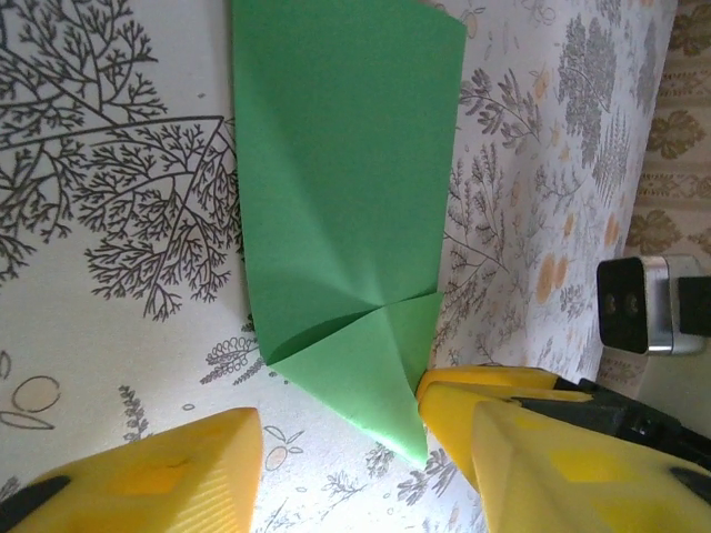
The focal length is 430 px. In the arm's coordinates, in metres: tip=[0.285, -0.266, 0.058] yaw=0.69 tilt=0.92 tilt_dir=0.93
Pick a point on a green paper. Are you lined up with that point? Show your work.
Green paper: at (347, 86)
Where the gripper would land if it went straight down: (246, 369)
Offset right in the image ≈ 0.039 m
Offset up in the image ≈ 0.077 m
Image right, in the arm's axes = (cos(yaw), sin(yaw)) = (cos(0.69), sin(0.69)) = (0.771, 0.637)
Image up, in the arm's axes = (-sin(yaw), cos(yaw)) = (-0.637, 0.771)
Move = offset right × image right + offset up × image up = 0.039 × (0.771, 0.637) + 0.077 × (-0.637, 0.771) = (-0.019, 0.084) m
Target = tip + move = (0.285, -0.266) + (-0.019, 0.084) = (0.266, -0.182) m
Distance to move = √((-0.019)² + 0.084²) = 0.086 m
Lined up (within 0.02 m)? 0.086 ≥ 0.02, so no
